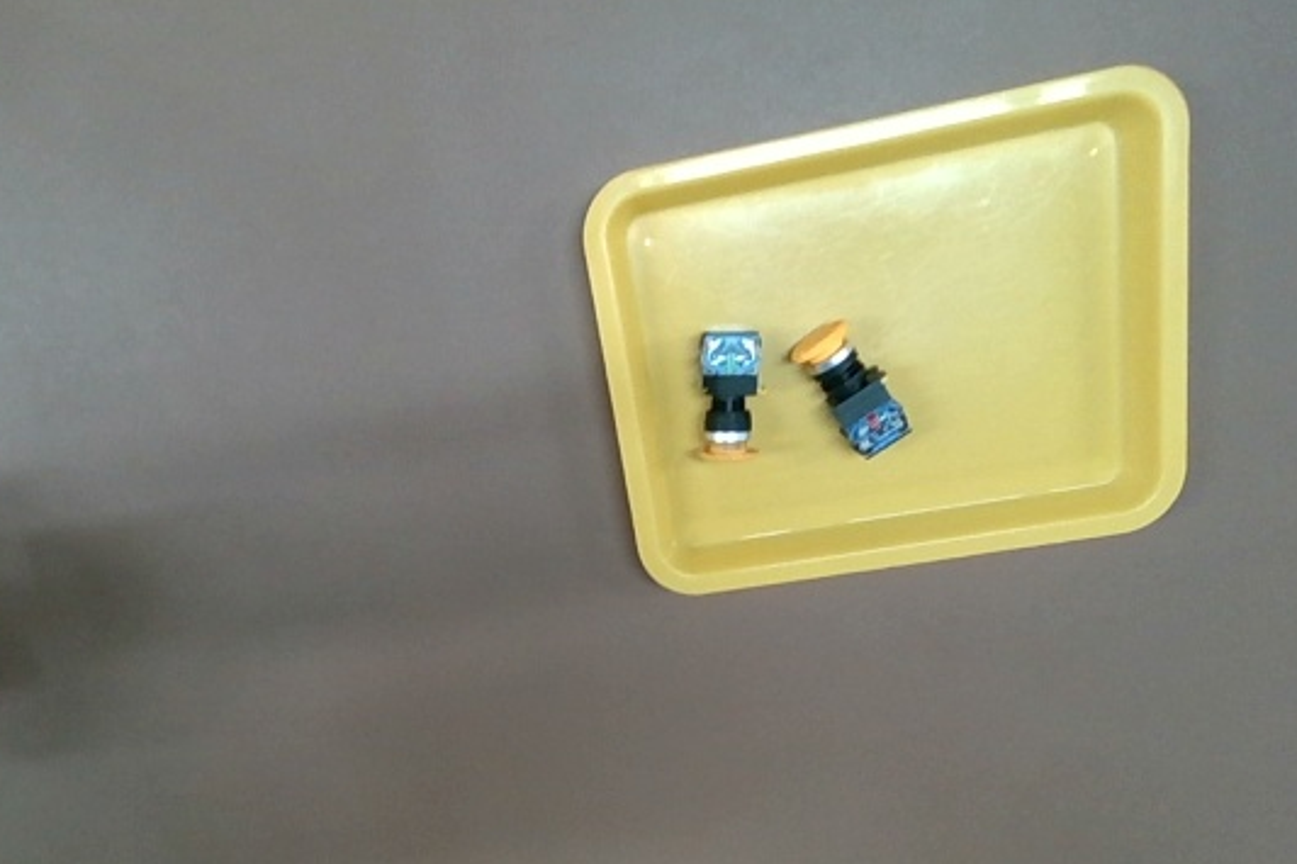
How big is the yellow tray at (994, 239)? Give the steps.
Actual size ≈ 33.6 cm
Opposite edges: (612, 388), (1187, 288)
Size in pixels = √((1187 - 612)² + (388 - 288)²) = 584 px
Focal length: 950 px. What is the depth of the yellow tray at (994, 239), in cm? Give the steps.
Distance from the camera = focal length · actual size / size in pixels = 950 · 33.6 / 584 = 54.7 cm
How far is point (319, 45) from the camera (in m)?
0.563
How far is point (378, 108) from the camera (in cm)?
57.0
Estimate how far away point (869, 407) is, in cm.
56.8
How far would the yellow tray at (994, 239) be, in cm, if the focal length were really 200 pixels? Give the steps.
Distance from the camera = focal length · actual size / size in pixels = 200 · 33.6 / 584 = 11.5 cm
